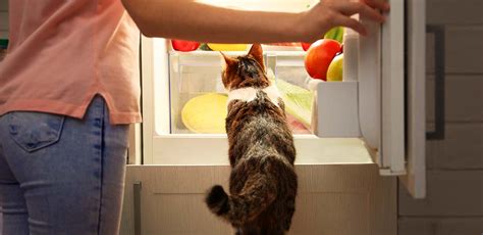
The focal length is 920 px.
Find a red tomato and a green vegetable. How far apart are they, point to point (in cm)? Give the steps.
Red tomato: pixel (321, 57), depth ≈ 228.7 cm
Green vegetable: pixel (296, 100), depth ≈ 301.5 cm
Offset across the image ≈ 9.6 cm
Depth offset = 301.5 - 228.7 = 72.8 cm
Total distance = √(offset across the image² + depth offset²) = √(9.6² + 72.8²) = 73.4 cm
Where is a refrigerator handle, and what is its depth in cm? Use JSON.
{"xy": [438, 82], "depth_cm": 195.8}
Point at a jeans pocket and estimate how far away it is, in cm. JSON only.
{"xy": [35, 129], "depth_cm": 187.0}
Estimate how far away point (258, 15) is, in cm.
184.5
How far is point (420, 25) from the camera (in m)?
1.674
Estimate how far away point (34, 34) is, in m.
1.927
